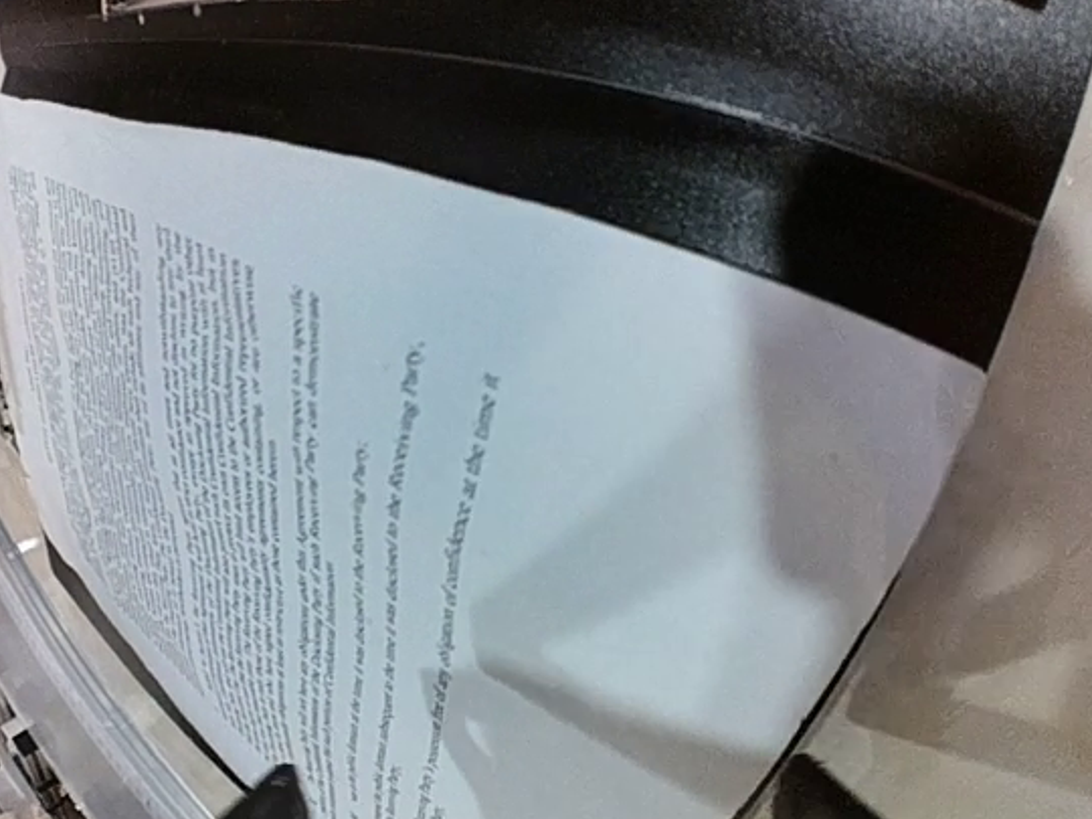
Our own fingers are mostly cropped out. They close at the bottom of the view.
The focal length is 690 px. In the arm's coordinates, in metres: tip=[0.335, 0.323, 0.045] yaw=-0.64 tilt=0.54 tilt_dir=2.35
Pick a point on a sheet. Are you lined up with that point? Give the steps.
Sheet: at (496, 510)
Where the gripper would land: (600, 724)
Offset right in the image ≈ -0.018 m
Offset up in the image ≈ 0.036 m
Image right, in the arm's axes = (cos(yaw), sin(yaw)) = (cos(-0.64), sin(-0.64)) = (0.802, -0.597)
Image up, in the arm's axes = (-sin(yaw), cos(yaw)) = (0.597, 0.802)
Move = offset right · image right + offset up · image up = -0.018 · (0.802, -0.597) + 0.036 · (0.597, 0.802) = (0.007, 0.040) m
Target = tip + move = (0.335, 0.323) + (0.007, 0.040) = (0.342, 0.363) m
Length of the move = √(0.007² + 0.040²) = 0.041 m
Lined up (within 0.02 m)? 0.041 ≥ 0.02, so no
